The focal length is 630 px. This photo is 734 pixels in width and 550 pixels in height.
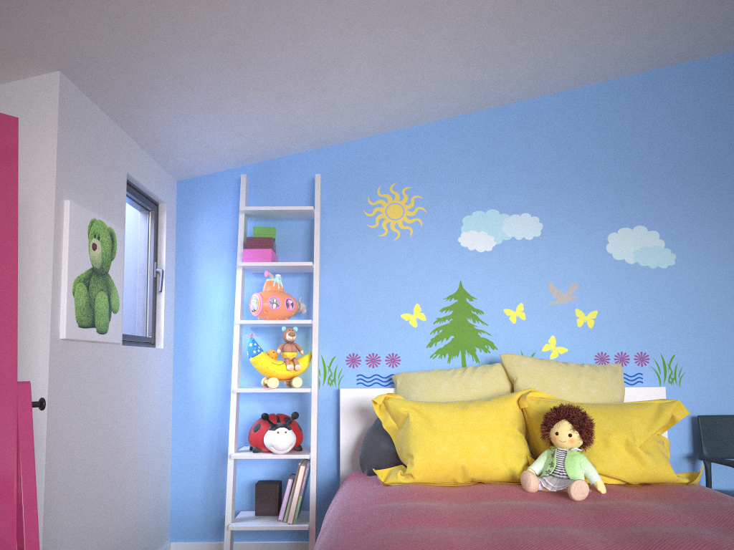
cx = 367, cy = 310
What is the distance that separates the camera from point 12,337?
1.35 m

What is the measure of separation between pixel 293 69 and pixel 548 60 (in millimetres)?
1189

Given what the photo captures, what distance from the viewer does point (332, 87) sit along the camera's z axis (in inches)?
100

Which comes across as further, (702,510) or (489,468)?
(489,468)

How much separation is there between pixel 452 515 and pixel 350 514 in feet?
1.16

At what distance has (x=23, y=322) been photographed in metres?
1.92

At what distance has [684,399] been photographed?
122 inches

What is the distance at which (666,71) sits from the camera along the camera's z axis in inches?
127

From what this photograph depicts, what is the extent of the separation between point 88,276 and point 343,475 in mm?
1479

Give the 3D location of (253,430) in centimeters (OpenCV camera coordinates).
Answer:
(-50, 54, 282)

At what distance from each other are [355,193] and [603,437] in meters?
1.63

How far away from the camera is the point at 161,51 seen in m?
2.01

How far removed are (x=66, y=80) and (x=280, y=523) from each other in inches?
74.0

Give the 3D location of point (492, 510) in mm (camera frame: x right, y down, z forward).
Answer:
(387, 618, 1950)

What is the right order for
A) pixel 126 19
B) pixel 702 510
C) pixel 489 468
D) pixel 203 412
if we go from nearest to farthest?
pixel 126 19 < pixel 702 510 < pixel 489 468 < pixel 203 412

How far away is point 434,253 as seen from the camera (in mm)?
3154

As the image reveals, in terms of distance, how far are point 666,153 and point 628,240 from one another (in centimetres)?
49

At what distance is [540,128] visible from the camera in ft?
10.5

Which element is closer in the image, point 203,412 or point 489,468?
point 489,468

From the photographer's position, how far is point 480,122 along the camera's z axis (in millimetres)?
3209

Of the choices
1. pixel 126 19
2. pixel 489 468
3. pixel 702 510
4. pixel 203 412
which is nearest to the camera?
pixel 126 19

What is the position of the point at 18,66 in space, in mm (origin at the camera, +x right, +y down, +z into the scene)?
(-1050, -733, 1914)
